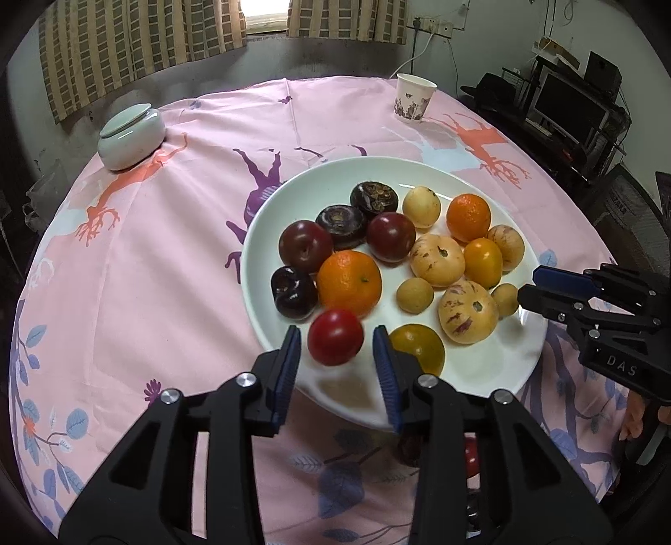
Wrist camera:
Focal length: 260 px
1. Tell me the distance between the round worktop at 147,260 and the spot at pixel 184,377. Use cm.
About 12.8 cm, straight-line.
2. Depth estimate for the round worktop at 147,260, please. Use cm.
That's 20.5 cm.
3. camera to the spot at pixel 293,105 longer than camera to the spot at pixel 414,314?
yes
4. Depth reading at the spot at pixel 292,375 in cm?
That's 9.4 cm.
5. Tell me the distance between the spot at pixel 442,167 and the spot at pixel 292,375. Use cm.
Best guess: 32.4 cm.
6. So how far away from us is the spot at pixel 167,340 in this picture in cm?
Maybe 16.4 cm.
7. Estimate the distance between the camera and the spot at pixel 442,167. Use cm.
The depth is 31.1 cm.
